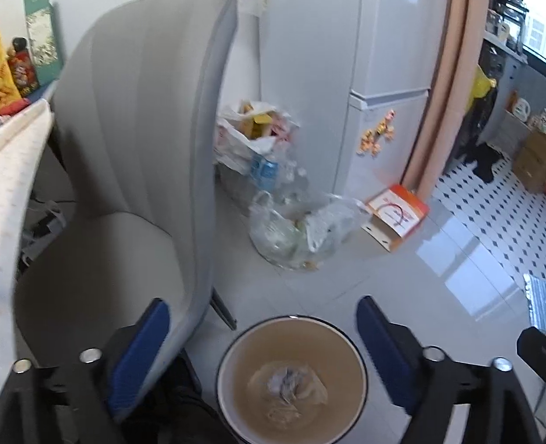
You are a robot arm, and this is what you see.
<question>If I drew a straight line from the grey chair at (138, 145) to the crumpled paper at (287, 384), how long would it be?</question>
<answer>Around 0.598 m</answer>
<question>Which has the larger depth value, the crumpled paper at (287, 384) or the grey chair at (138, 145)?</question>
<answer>The crumpled paper</answer>
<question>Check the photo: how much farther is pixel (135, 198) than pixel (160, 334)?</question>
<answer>Around 0.433 m</answer>
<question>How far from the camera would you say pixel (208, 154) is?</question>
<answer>Around 0.279 m</answer>
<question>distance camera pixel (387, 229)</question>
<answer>Around 1.013 m</answer>
